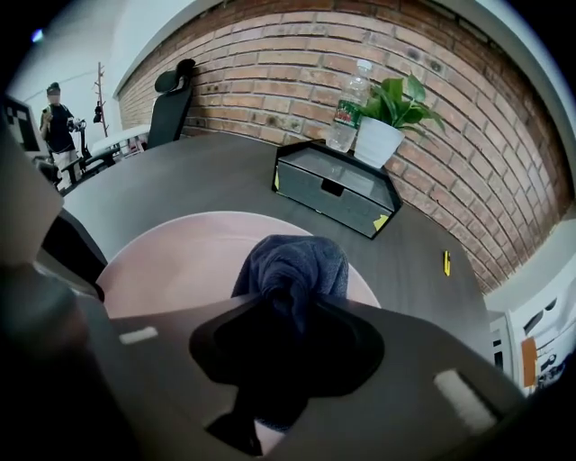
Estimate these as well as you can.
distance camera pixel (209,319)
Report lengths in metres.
0.048
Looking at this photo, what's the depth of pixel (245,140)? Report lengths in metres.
0.468
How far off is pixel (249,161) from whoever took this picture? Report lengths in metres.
0.328
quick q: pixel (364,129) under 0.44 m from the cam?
Yes.
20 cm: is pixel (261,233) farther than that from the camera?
No.
